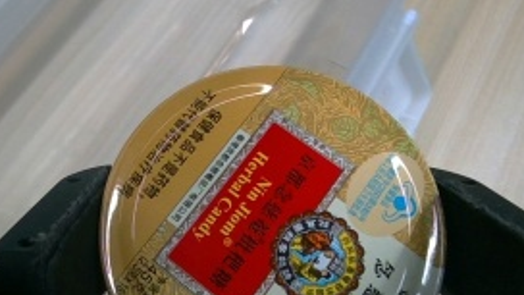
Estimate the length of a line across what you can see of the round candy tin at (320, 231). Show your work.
True size ~ 6.4 cm
Endpoints: (104, 231), (442, 231)
Apparent size = 442 - 104 = 338 px
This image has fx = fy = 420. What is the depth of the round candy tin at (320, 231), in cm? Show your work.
Depth = focal length * true size / apparent size = 420 * 6.4 / 338 = 8.0 cm
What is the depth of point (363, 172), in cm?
8.0
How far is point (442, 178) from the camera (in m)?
0.090
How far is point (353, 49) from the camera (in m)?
0.272
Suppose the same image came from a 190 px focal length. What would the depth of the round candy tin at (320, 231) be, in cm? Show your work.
Depth = focal length * true size / apparent size = 190 * 6.4 / 338 = 3.6 cm
